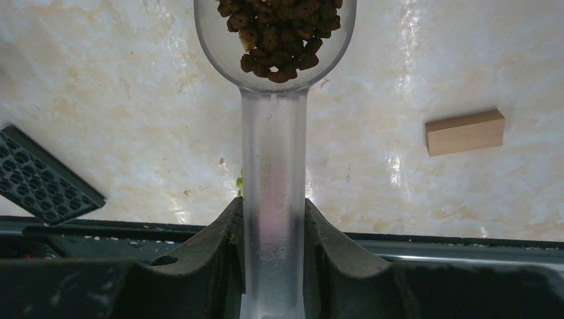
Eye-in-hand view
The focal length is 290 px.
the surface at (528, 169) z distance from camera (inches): 9.4
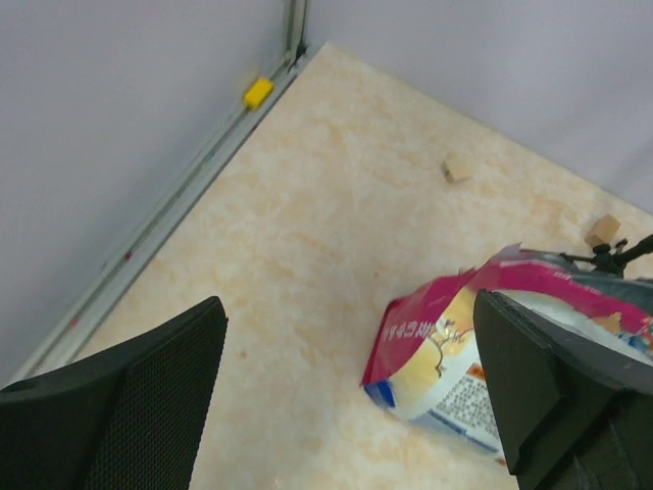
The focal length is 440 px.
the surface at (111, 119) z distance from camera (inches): 17.3
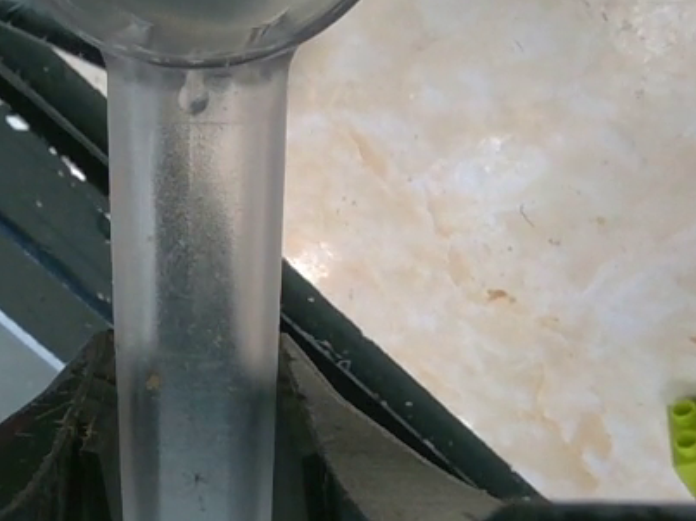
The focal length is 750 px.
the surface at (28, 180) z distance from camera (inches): 13.0
